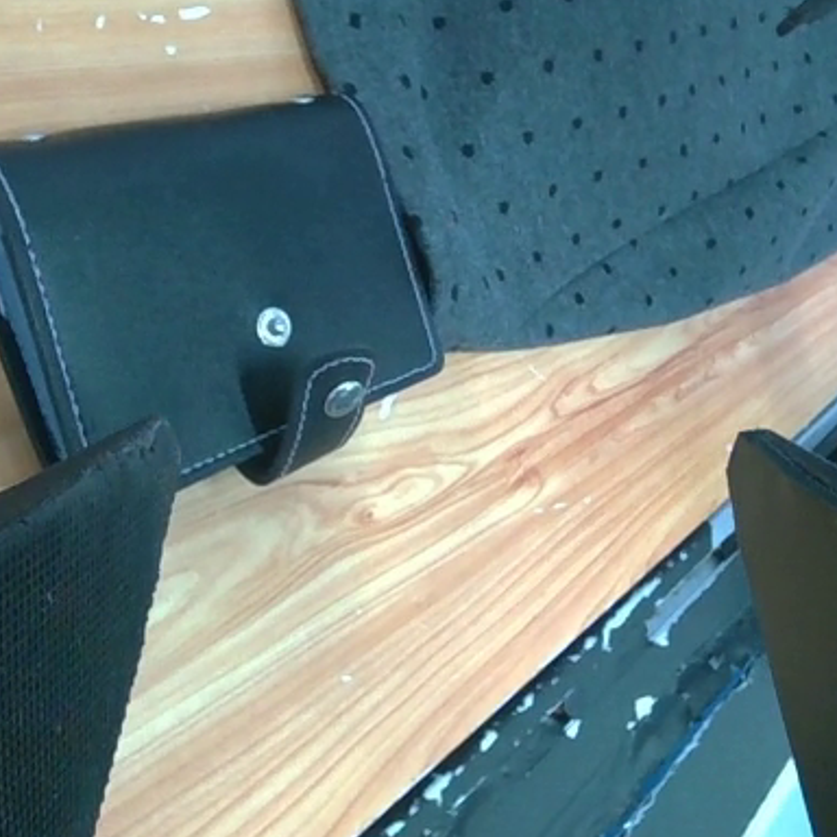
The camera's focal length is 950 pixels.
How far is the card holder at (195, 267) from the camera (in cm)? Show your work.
Real size ≈ 7.6 cm
Opposite edges: (172, 121), (219, 469)
Size in the image = √((219 − 172)² + (469 − 121)²) = 351 px
Depth = focal length × real size ÷ size in the image = 950 × 7.6 ÷ 351 = 20.6 cm
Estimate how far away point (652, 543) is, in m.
0.358
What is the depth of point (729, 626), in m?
0.398
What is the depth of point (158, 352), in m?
0.192
